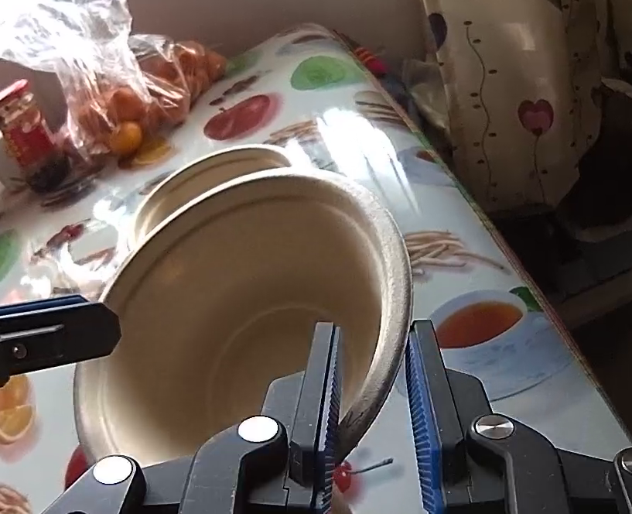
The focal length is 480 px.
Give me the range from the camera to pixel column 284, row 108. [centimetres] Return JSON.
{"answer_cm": 48.3}
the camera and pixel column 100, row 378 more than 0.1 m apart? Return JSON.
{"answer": true}
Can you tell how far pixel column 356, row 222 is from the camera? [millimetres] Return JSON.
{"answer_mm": 155}
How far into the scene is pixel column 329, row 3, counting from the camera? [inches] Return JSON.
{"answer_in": 26.9}
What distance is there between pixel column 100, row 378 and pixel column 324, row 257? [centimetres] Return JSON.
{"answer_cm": 9.9}
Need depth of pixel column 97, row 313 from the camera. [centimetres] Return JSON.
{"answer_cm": 14.6}
